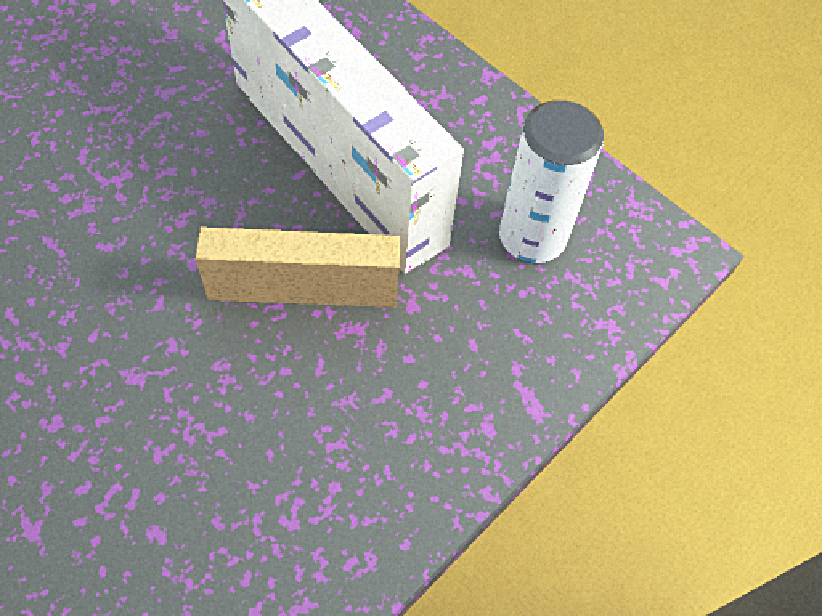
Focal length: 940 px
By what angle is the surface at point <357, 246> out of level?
Approximately 0 deg

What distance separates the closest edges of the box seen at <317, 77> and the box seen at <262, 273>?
Approximately 0.006 m

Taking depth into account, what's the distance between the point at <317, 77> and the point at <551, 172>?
Approximately 0.171 m

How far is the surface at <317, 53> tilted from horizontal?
Approximately 0 deg

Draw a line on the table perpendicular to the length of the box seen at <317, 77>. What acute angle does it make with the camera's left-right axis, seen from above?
Approximately 43 deg

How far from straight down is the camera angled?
Approximately 28 deg

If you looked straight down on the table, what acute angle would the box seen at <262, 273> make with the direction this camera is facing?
Approximately 87 deg

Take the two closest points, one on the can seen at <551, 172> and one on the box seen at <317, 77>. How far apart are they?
Approximately 0.040 m

